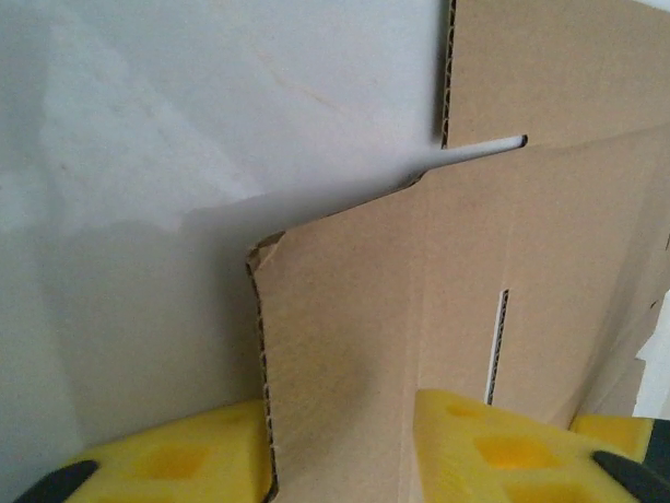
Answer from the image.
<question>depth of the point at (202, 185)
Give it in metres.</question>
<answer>~0.062 metres.</answer>
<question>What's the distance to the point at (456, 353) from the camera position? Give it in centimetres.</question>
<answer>~12.7 centimetres.</answer>
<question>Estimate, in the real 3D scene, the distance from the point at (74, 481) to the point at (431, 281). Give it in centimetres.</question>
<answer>~8.0 centimetres.</answer>
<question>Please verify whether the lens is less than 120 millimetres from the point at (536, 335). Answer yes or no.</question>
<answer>No.</answer>
